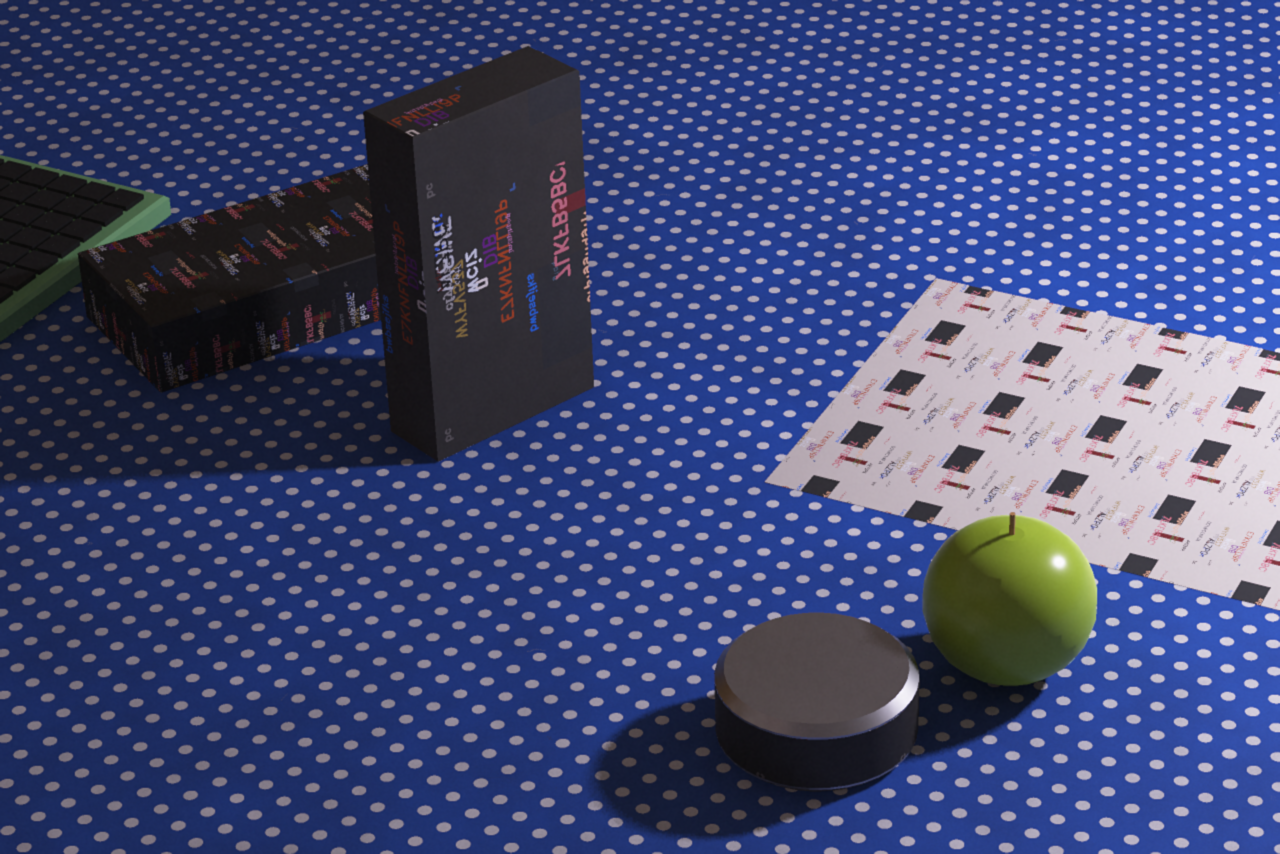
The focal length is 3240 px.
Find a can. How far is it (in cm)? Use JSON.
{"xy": [816, 701], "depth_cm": 132.2}
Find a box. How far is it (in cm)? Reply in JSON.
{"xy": [238, 281], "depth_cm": 162.2}
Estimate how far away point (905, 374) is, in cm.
160.0
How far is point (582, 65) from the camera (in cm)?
190.5
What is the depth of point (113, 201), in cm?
174.5
